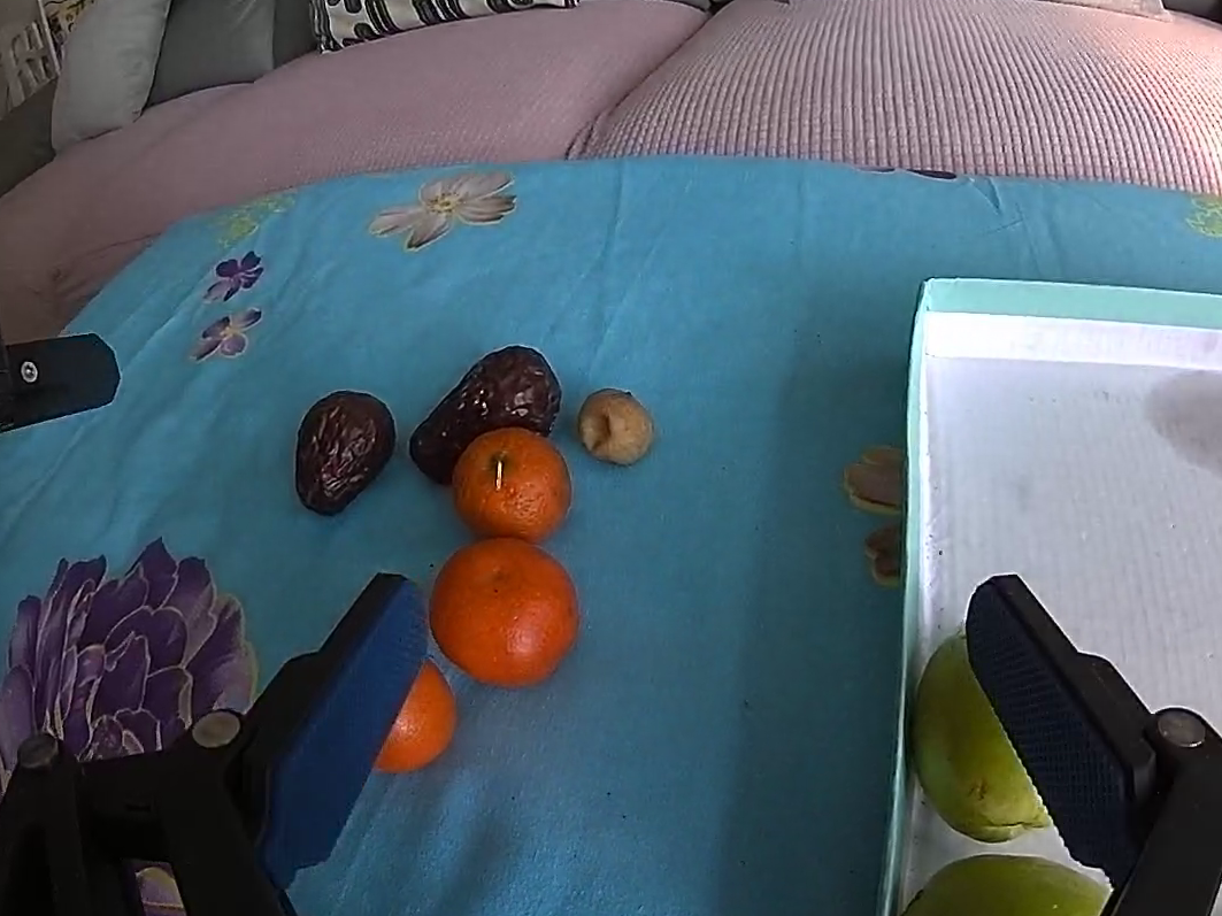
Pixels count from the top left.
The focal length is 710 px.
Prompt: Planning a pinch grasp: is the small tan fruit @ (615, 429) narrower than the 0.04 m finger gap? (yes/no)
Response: Yes.

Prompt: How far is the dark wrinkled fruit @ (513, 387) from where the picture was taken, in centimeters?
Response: 22.0 cm.

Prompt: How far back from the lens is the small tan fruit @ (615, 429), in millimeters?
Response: 216 mm.

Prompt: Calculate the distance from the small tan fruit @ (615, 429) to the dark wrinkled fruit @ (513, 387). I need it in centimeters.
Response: 3.6 cm.

